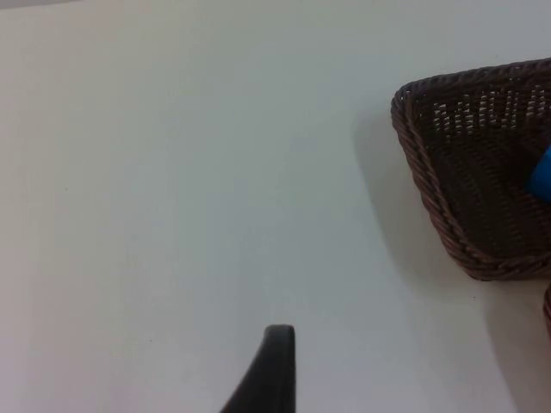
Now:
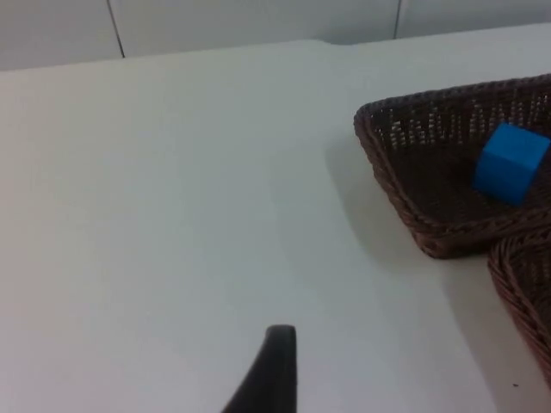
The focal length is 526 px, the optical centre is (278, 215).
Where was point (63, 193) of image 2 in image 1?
[52, 178]
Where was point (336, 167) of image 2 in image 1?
[365, 152]
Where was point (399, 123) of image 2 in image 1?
[444, 106]
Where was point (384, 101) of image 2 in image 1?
[429, 81]
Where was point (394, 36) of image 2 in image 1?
out of view
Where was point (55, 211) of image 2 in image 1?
[44, 202]
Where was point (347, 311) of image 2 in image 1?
[374, 343]
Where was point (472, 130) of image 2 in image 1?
[529, 113]
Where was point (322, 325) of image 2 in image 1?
[345, 359]
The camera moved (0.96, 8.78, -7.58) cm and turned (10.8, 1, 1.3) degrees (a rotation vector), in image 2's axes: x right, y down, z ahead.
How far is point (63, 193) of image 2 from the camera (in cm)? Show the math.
Same point in image 1: (52, 178)
Lens distortion: small
With the camera's turn undone = (52, 178) rotated by (-10.8, -1, -1.3) degrees = (40, 283)
Disparity in y = 283 − 193 = 90 px
Pixels from centre = 283 − 215 = 68 px
Depth = (focal length × move down − pixels from centre × move ahead) ÷ disparity = (526 × 8.78 − 68 × (-7.58)) ÷ 90 = (4618.28 − (-515.44)) ÷ 90 = 5133.72 ÷ 90 = 57.0 cm
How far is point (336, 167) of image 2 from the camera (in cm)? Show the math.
Same point in image 1: (365, 152)
Lens distortion: small
With the camera's turn undone = (365, 152) rotated by (-10.8, -1, -1.3) degrees = (355, 250)
Disparity in y = 250 − 167 = 83 px
Pixels from centre = 250 − 215 = 35 px
Depth = (focal length × move down − pixels from centre × move ahead) ÷ disparity = (526 × 8.78 − 35 × (-7.58)) ÷ 83 = (4618.28 − (-265.3)) ÷ 83 = 4883.58 ÷ 83 = 58.8 cm
